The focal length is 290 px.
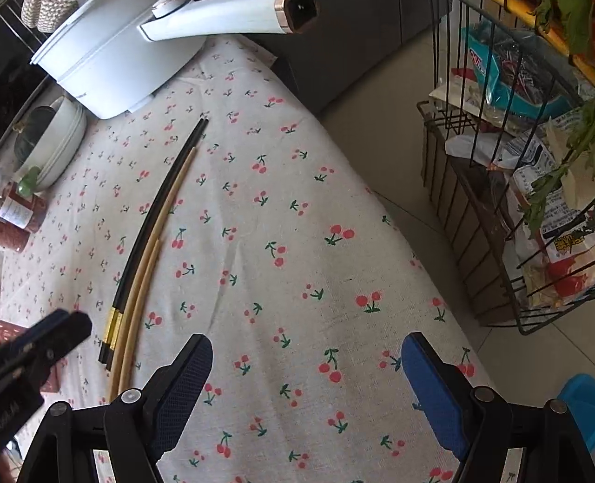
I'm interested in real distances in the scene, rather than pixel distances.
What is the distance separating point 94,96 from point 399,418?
0.459 meters

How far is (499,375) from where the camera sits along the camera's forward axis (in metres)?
0.344

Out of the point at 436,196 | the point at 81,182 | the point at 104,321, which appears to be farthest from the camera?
the point at 436,196

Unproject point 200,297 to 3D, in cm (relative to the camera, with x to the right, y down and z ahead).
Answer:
(-6.7, 3.8, 18.6)

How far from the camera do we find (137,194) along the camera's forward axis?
0.252 m

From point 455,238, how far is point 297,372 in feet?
1.046

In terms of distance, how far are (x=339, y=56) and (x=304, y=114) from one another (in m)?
0.410

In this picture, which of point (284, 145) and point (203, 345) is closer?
point (203, 345)

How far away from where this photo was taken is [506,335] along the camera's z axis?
36.4cm

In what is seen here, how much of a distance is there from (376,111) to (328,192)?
503 mm

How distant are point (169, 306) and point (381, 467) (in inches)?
6.89

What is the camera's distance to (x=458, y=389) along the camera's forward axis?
69 millimetres

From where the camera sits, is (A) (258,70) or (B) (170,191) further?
(A) (258,70)

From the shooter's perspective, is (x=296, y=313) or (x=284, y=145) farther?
(x=284, y=145)

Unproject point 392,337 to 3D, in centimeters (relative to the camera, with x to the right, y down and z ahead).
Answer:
(5.1, 5.1, 14.1)

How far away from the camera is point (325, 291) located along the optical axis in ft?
0.529

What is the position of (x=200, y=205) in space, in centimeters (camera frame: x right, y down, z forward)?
(-7.7, -2.9, 21.9)

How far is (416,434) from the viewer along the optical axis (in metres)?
0.115

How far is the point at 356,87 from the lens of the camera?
2.052 feet

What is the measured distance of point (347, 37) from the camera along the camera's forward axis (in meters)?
0.491

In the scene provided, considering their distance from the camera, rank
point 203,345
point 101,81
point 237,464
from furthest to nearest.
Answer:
point 101,81, point 237,464, point 203,345

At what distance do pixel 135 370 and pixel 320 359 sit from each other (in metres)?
0.145

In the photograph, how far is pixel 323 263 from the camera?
0.552ft
